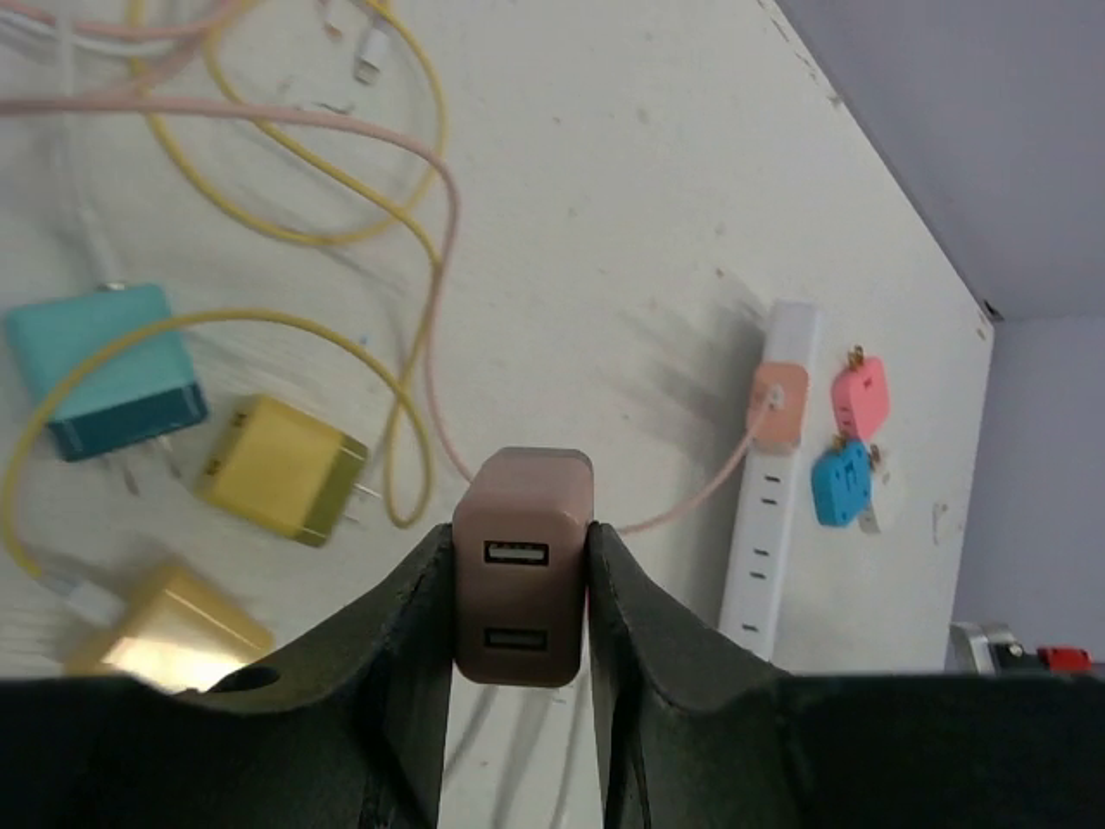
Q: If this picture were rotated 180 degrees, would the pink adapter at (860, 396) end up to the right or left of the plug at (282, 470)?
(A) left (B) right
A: A
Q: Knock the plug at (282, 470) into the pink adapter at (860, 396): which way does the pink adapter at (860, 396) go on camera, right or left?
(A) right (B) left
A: A
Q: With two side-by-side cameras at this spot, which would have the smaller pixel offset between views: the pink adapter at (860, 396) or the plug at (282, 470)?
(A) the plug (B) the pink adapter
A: B
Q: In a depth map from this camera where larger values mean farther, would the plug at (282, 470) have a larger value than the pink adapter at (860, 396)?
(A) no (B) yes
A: A
